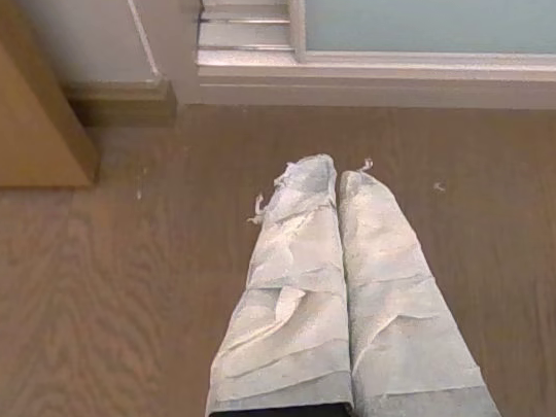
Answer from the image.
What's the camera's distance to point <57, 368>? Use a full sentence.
Seen from the camera, point <57, 368> lies at a depth of 73.7 cm.
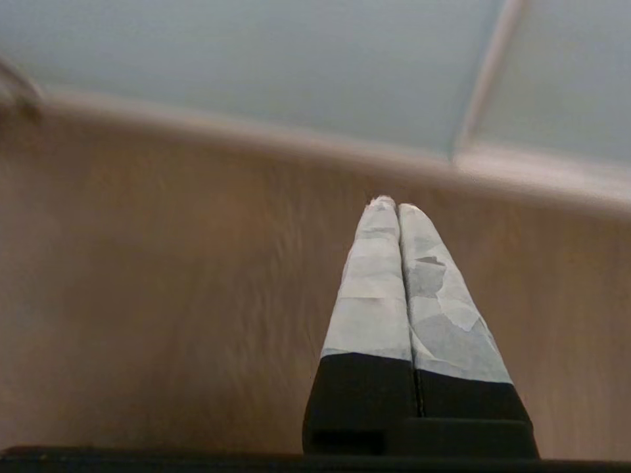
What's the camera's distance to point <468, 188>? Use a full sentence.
Seen from the camera, point <468, 188> lies at a depth of 76.4 cm.
